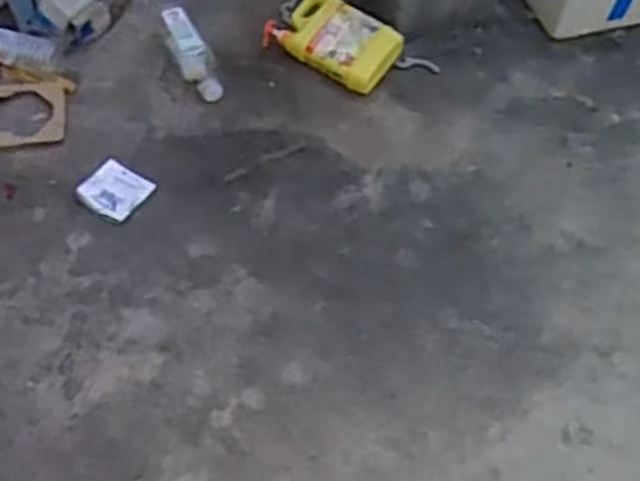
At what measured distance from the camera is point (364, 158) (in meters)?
1.730

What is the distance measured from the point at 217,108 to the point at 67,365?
578 mm

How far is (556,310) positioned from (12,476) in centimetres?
91.5

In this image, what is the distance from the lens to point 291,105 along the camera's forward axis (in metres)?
1.798

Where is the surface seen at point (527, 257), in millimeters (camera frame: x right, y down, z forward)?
(361, 29, 1617)

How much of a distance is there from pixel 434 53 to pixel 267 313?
0.695m

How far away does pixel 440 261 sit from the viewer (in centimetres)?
159.2

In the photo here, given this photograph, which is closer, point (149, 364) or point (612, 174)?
point (149, 364)

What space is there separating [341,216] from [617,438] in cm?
59.0

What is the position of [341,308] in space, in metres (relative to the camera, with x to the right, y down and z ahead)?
(0.036, 0.113, 1.547)

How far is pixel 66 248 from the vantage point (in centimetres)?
161.1

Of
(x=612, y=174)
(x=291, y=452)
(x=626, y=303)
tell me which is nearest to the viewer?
(x=291, y=452)

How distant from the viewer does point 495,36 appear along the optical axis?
6.212ft

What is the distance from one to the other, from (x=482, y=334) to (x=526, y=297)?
0.115m

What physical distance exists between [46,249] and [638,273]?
1.031 metres

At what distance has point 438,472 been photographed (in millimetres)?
1391

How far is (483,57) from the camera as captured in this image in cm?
190.1

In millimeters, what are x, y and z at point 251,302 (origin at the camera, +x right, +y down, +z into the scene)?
(-117, 105, 1564)

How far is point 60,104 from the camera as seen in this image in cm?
174.9

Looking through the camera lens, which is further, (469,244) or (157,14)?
(157,14)

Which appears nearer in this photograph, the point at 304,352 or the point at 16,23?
the point at 304,352

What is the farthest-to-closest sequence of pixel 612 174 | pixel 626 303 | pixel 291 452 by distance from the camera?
pixel 612 174 → pixel 626 303 → pixel 291 452

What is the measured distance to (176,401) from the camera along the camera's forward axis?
1446mm
